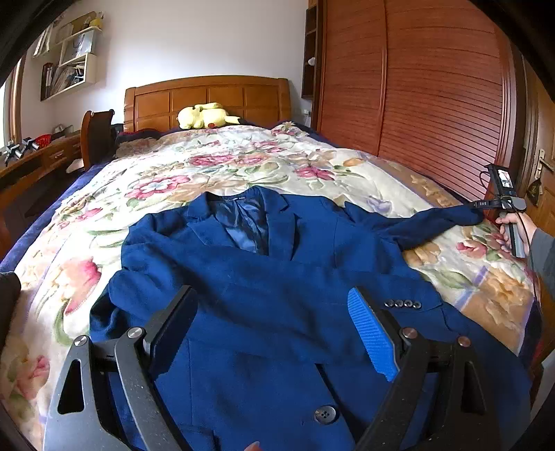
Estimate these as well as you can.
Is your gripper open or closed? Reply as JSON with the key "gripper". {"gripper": "open"}
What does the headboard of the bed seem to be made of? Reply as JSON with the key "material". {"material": "wood"}
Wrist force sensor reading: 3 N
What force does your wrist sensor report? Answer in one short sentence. The wrist force sensor reads 3 N.
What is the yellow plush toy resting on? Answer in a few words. On the bed
From the camera's point of view, is the surface at [425, 185] or the blue jacket seen at [278, 295] farther away? For the blue jacket seen at [278, 295] versus the surface at [425, 185], the deeper object is the surface at [425, 185].
For the wooden headboard seen at [208, 94] and the whole bed seen at [222, 167], how much farther from the camera is the first? Subtracting the depth of the whole bed seen at [222, 167] from that of the wooden headboard seen at [208, 94] gives 63.0 cm.
